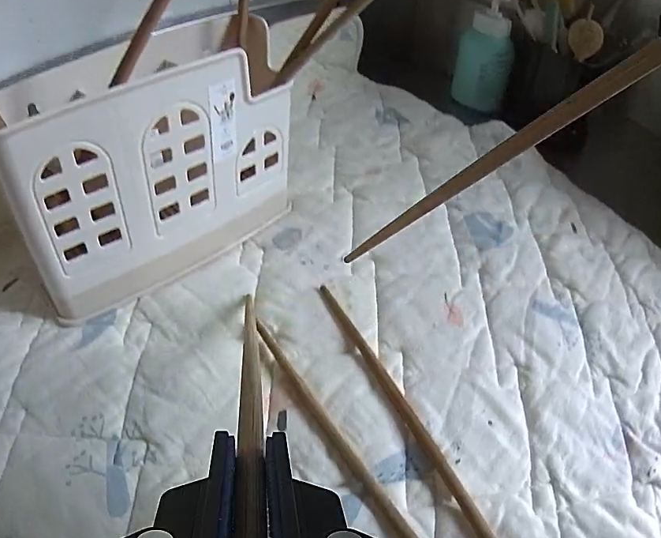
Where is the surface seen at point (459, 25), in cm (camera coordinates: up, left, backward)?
(33.1, -18.5, -58.9)

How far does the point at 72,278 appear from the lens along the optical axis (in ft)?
0.85

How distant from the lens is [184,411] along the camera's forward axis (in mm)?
244

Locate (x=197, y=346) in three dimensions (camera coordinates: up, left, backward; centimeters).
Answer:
(-4.5, 7.8, -27.5)

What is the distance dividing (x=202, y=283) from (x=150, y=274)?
0.04 meters

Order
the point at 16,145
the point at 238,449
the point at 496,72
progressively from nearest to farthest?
1. the point at 238,449
2. the point at 16,145
3. the point at 496,72

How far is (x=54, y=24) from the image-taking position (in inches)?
12.20

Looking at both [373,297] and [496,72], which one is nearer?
[373,297]

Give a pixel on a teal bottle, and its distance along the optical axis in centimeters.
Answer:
(481, 58), 52.1 centimeters

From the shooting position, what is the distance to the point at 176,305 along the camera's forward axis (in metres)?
0.30

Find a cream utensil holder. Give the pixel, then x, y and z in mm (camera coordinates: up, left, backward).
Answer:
[154,183], at (50, 98, -261)

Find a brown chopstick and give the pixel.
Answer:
(248, 366)

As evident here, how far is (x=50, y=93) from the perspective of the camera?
0.782 ft

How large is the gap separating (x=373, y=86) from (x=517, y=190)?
0.761ft

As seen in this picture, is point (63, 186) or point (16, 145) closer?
point (16, 145)

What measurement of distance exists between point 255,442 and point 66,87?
0.24 m

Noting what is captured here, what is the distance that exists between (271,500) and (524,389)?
0.755 ft

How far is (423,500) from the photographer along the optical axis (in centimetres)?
22.5

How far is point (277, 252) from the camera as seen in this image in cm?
33.8

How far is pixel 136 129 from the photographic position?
23.2 centimetres
